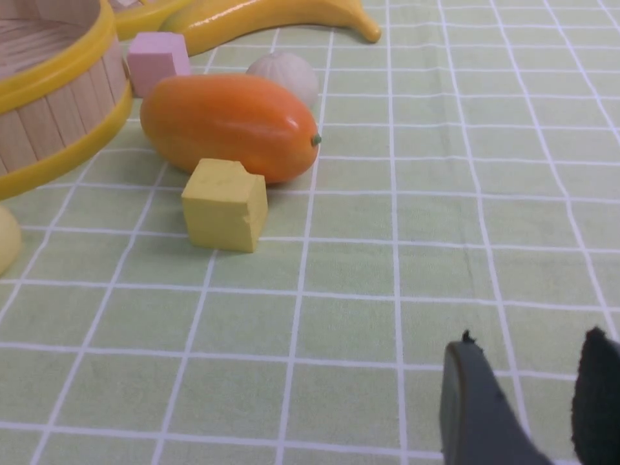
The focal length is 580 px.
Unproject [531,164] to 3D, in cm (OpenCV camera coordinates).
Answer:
(14.2, -4.4, 38.1)

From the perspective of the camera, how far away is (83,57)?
0.372 metres

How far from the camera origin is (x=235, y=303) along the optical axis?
305 millimetres

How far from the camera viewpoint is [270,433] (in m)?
0.249

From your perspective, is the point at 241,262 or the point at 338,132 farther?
the point at 338,132

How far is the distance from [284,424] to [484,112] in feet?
0.919

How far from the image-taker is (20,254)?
337 millimetres

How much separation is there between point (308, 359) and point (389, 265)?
0.247 ft

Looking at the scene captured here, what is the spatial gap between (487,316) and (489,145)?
0.493 ft

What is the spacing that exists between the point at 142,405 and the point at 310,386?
7.6cm

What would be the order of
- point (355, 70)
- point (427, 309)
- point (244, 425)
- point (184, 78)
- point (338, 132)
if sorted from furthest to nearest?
1. point (355, 70)
2. point (338, 132)
3. point (184, 78)
4. point (427, 309)
5. point (244, 425)

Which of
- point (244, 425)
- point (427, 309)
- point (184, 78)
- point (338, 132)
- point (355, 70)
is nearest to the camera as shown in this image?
point (244, 425)

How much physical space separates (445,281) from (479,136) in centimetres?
14.1

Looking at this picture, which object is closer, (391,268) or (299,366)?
(299,366)

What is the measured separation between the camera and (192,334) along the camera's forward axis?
0.291 meters

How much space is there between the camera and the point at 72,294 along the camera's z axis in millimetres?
314

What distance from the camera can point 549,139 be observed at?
0.399m

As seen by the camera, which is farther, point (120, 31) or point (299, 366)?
point (120, 31)

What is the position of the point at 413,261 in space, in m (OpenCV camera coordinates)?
(0.057, 0.016, 0.323)

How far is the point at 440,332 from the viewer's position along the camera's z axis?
0.285 m

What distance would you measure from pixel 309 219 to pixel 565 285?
144 mm

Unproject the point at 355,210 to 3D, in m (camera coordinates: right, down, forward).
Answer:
(0.028, -0.013, 0.356)

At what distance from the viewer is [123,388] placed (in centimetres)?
26.9
